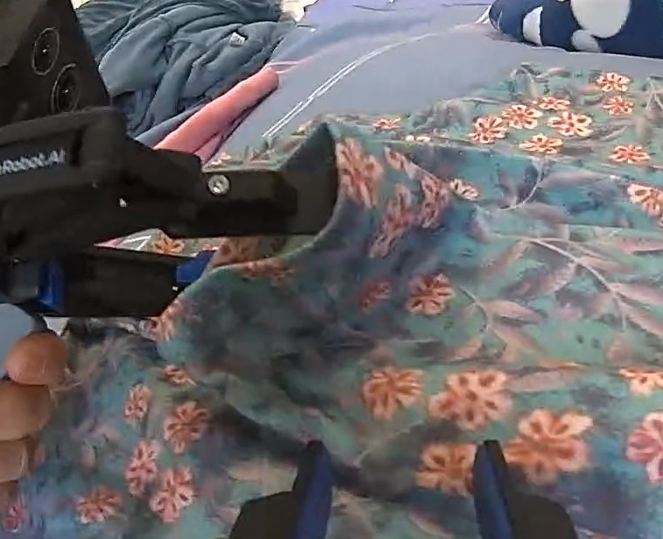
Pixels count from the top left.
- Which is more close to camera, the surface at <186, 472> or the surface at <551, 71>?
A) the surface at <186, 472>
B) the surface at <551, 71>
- A)
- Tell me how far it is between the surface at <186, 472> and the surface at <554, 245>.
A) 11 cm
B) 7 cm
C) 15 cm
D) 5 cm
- C)
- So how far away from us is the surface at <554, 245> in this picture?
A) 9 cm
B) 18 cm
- B)
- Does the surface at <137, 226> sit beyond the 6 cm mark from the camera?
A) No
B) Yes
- B)
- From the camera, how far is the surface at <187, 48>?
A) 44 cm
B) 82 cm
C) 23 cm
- B)
